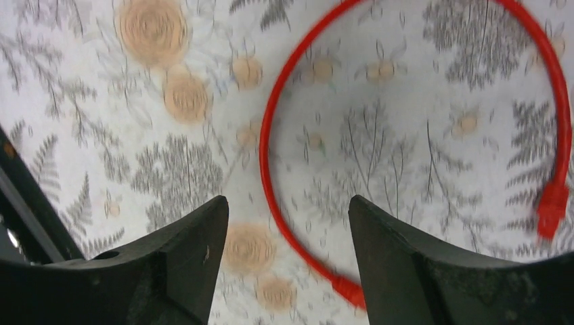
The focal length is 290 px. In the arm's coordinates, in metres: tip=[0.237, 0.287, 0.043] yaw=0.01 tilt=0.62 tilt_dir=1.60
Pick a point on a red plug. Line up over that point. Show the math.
Red plug: pixel (553, 203)
Going straight down, the gripper lands at: (289, 179)
Offset right in the image ≈ 0.163 m
Offset up in the image ≈ -0.014 m
Image right, in the arm's axes = (cos(yaw), sin(yaw)) = (cos(0.01), sin(0.01)) = (1.000, 0.010)
Image up, in the arm's axes = (-sin(yaw), cos(yaw)) = (-0.010, 1.000)
Move = offset right * image right + offset up * image up = 0.163 * (1.000, 0.010) + (-0.014) * (-0.010, 1.000) = (0.163, -0.012) m
Goal = tip + move = (0.237, 0.287) + (0.163, -0.012) = (0.400, 0.275) m
Length of the move = sqrt(0.163^2 + (-0.012)^2) = 0.163 m
Already lined up (within 0.02 m)? 0.163 >= 0.02, so no
